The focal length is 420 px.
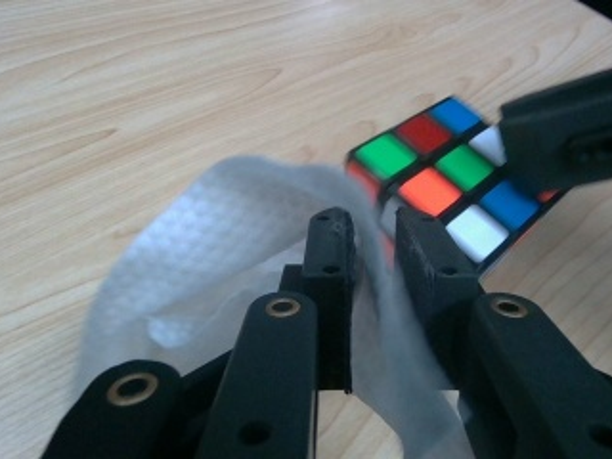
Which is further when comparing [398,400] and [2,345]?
[2,345]

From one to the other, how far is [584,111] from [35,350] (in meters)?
0.186

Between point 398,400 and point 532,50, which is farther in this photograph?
point 532,50

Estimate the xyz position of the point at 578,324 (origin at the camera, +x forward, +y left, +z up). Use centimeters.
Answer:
(16.7, -11.5, -4.0)

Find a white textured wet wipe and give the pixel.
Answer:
(205, 238)

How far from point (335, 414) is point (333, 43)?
0.222m

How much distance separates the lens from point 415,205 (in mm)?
123

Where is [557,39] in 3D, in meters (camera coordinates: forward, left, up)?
(0.303, -0.192, 0.145)

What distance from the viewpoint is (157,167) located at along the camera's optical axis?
195 mm

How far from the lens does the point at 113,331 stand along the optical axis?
128 mm

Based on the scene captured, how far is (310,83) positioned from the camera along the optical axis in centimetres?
24.1

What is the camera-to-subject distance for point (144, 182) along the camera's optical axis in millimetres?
189

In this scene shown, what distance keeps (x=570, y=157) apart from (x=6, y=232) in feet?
0.662

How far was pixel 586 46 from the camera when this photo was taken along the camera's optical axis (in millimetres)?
301

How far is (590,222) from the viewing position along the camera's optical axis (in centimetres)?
20.1

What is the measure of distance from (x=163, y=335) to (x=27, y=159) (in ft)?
0.411

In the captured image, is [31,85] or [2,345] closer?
[2,345]

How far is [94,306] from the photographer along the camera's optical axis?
0.150 m
